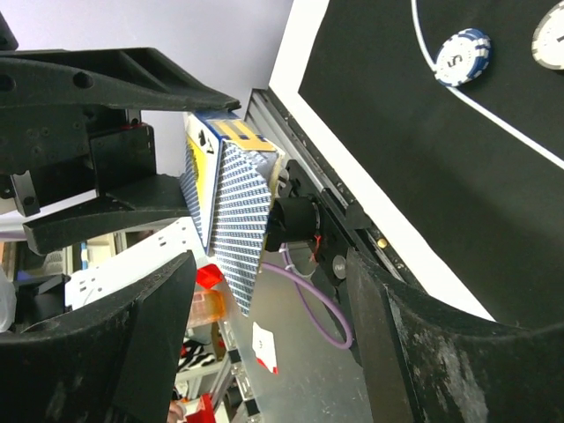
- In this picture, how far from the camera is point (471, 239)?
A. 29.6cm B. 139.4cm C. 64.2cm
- A
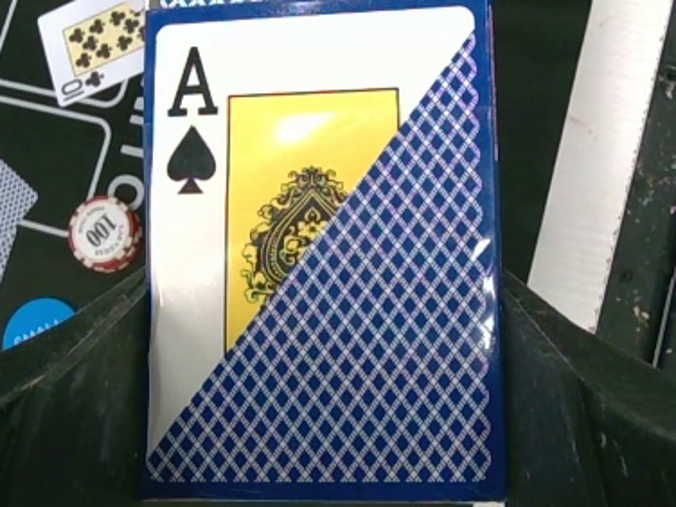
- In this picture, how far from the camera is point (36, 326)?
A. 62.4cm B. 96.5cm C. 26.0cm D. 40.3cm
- D
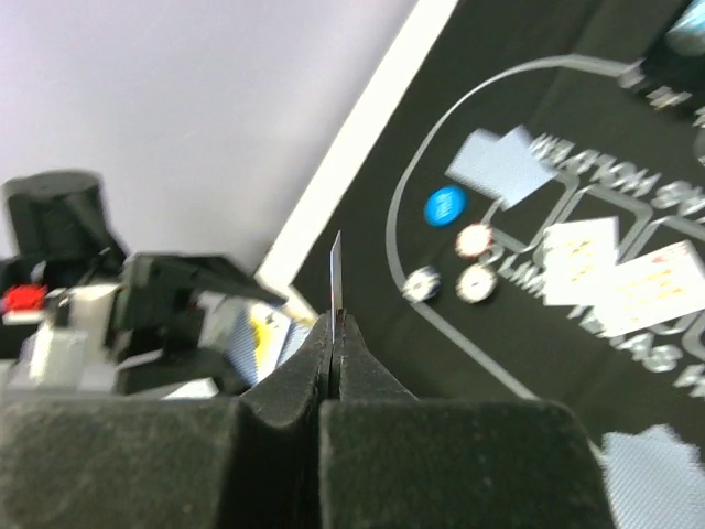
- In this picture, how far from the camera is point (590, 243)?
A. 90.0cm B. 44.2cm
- B
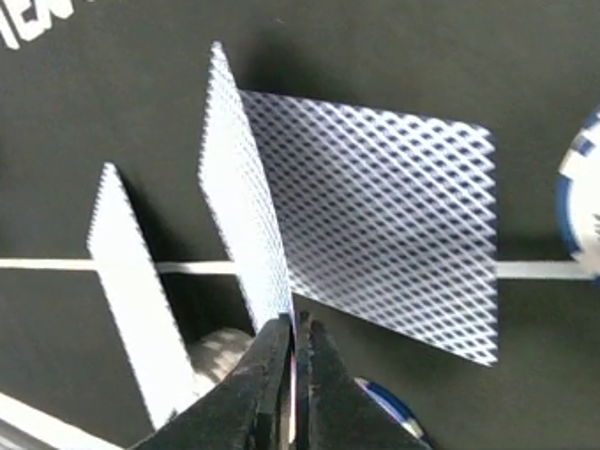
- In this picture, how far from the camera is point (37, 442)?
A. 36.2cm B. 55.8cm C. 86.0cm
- B
